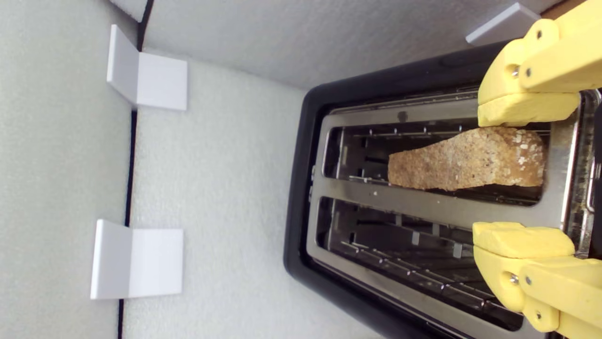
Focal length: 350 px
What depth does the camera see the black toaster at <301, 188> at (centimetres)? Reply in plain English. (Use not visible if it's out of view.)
Maybe 39.1 centimetres.
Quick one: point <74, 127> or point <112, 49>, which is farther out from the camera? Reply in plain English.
Probably point <112, 49>.
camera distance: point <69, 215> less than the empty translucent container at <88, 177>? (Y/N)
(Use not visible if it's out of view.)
not visible
